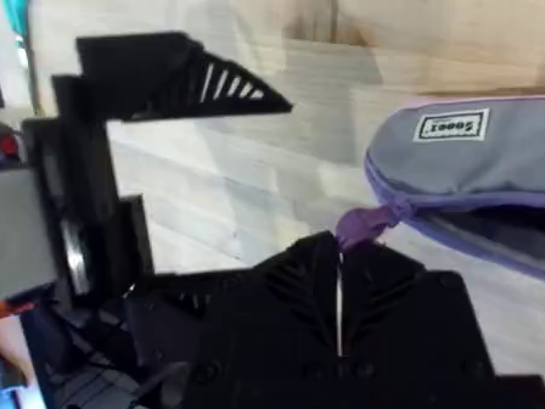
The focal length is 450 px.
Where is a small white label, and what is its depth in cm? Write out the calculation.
Pixel: (460, 125)
Edges: (417, 126), (486, 124)
Size in pixels = √((486 − 417)² + (126 − 124)²) = 69 px
True size ≈ 3.8 cm
Depth = focal length × true size ÷ size in pixels = 450 × 3.8 ÷ 69 = 24.8 cm
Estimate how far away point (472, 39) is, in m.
0.276
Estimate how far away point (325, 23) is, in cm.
32.9
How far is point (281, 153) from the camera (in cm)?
39.5
